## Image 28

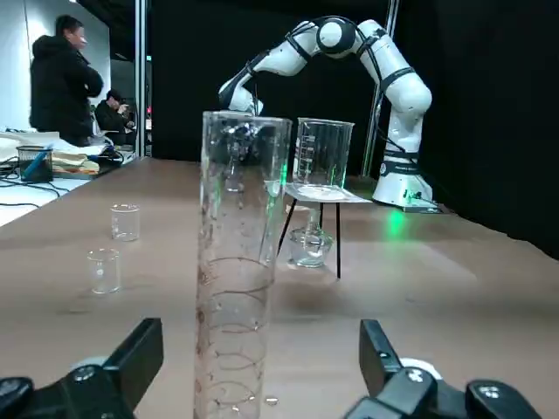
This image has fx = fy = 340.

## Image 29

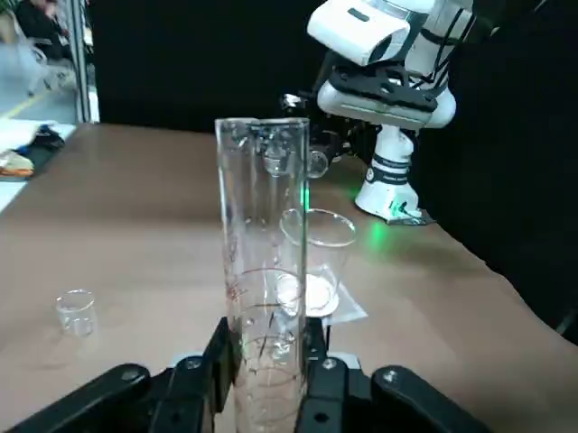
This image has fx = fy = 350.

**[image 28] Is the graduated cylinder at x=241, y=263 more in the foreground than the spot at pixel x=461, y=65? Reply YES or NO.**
YES

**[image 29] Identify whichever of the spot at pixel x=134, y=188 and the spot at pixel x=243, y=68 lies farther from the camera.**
The farther one is the spot at pixel x=243, y=68.

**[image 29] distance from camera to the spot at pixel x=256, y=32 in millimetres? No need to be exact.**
It's roughly 1343 mm from the lens.

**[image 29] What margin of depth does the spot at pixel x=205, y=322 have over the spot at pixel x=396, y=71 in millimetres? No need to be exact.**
My estimate is 167 mm.

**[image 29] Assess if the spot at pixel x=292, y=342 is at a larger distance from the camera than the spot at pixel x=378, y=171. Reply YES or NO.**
NO

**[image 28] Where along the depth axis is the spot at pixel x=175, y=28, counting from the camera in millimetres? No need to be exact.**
That's 1473 mm.

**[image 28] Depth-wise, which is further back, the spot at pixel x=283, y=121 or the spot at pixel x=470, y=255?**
I'd go with the spot at pixel x=470, y=255.

